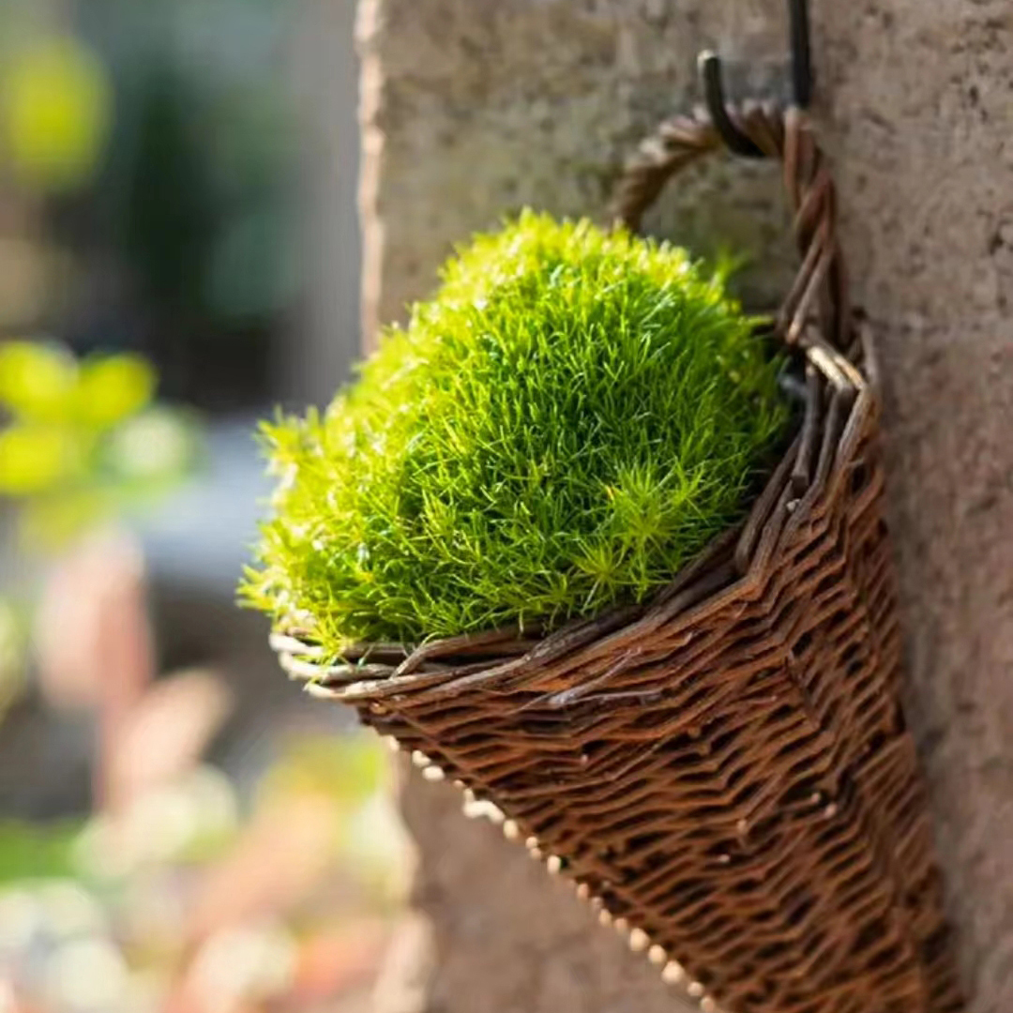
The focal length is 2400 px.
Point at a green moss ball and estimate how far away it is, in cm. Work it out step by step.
Position in the image: (522, 443)
Endpoints: (243, 593), (749, 321)
Apparent size = √((749 − 243)² + (593 − 321)²) = 574 px
Actual size ≈ 14.9 cm
Depth = focal length × actual size ÷ apparent size = 2400 × 14.9 ÷ 574 = 62.3 cm
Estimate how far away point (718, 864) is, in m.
0.653
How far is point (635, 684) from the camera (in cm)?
60.0
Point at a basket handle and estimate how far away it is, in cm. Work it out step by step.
Position in the image: (802, 200)
Endpoints: (672, 118), (851, 343)
Apparent size = √((851 − 672)² + (343 − 118)²) = 288 px
Actual size ≈ 8.1 cm
Depth = focal length × actual size ÷ apparent size = 2400 × 8.1 ÷ 288 = 67.5 cm
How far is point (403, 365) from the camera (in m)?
0.648
